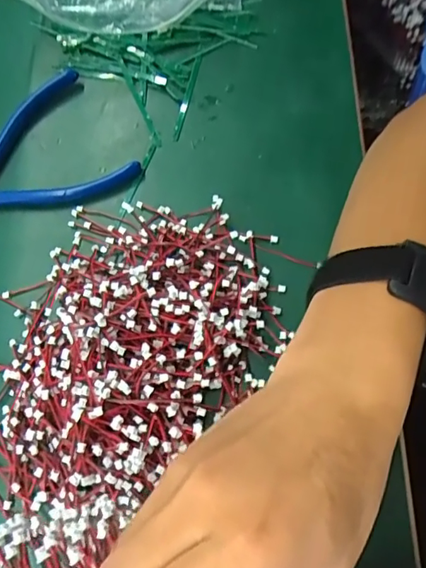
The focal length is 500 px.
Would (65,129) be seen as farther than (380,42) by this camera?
No

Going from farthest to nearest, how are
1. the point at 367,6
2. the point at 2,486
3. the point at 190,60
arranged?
the point at 367,6 > the point at 190,60 > the point at 2,486

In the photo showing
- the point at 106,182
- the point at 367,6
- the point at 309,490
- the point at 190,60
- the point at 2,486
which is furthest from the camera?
the point at 367,6

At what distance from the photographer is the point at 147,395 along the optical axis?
0.273 meters

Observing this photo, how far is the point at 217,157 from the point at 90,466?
0.720 ft

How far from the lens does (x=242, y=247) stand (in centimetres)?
33.2

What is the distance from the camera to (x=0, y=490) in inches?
11.64

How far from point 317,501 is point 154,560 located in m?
0.056

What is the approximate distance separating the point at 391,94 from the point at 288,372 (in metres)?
0.683

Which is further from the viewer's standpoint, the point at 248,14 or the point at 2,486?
the point at 248,14

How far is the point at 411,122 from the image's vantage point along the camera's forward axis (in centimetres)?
32.0

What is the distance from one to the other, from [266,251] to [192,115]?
0.124 metres

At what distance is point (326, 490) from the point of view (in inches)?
6.70

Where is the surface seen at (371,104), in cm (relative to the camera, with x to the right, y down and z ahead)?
(24.7, -28.1, 78.1)

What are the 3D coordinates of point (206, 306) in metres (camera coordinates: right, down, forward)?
(-0.004, 0.013, 0.291)

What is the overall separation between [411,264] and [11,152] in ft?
0.943

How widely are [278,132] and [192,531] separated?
0.921ft

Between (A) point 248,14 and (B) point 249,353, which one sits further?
(A) point 248,14

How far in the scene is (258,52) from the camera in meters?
0.386

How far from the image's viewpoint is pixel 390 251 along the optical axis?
237 millimetres

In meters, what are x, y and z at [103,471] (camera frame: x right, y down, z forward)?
(-0.060, 0.103, 0.277)

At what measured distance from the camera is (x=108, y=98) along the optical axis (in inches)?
15.07

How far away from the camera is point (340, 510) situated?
6.63 inches
